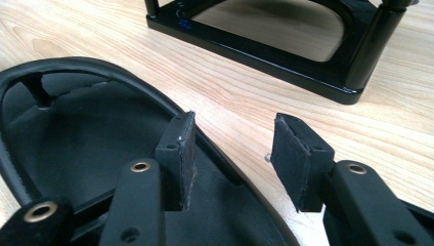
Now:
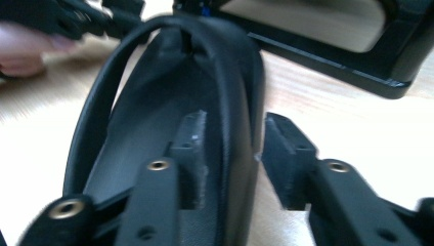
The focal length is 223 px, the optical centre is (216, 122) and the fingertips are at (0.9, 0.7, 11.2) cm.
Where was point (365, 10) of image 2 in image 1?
[327, 23]
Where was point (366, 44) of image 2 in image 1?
[327, 54]
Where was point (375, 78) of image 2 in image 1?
[332, 85]
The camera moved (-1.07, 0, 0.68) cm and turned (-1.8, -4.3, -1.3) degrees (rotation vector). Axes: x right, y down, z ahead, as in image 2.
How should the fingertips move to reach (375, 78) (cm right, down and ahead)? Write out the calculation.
Match in image 1: (332, 85)
Lens distortion: small
Corrected for the turn = (332, 85) rotated by (1.8, 4.3, 1.3) degrees = (356, 79)
Disparity in x = 356 − 375 = -19 px
Pixels from centre = 356 − 216 = 140 px
Depth = (focal length × move right − pixels from centre × move ahead) / disparity = (223 × (-1.07) − 140 × 0.68) / (-19) = (-238.61 − 95.2) / (-19) = -333.81 / (-19) = 17.6 cm
Right of the camera = (x − centre x) × depth / focal length = (375 − 216) × 17.6 / 223 = 12.5 cm
Down from the camera = (y − centre y) × depth / focal length = (78 − 122) × 17.6 / 223 = -3.5 cm
Offset = (right, down, depth) − fingertips = (12.5, -3.5, 17.6) − (0.9, 0.7, 11.2) = (11.6, -4.2, 6.4) cm
Would the fingertips close on that exact spot? no
